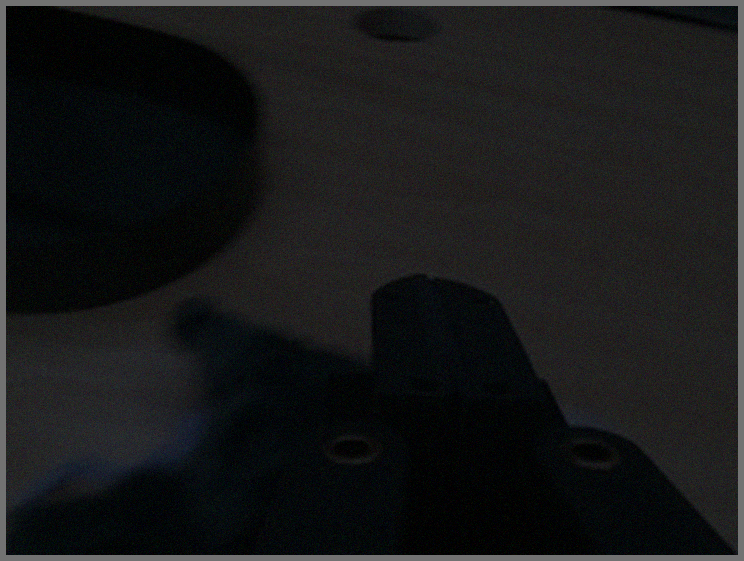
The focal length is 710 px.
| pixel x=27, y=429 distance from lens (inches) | 7.7 |
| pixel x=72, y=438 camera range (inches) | 7.7 |
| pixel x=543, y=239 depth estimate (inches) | 11.0 |
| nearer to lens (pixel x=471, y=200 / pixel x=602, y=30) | pixel x=471, y=200 |
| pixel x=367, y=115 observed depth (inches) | 13.2 |
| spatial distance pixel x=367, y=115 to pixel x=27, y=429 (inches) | 8.1 |
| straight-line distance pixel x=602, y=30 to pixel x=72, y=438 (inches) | 14.9 |
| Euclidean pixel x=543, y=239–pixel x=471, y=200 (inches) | 1.4 |
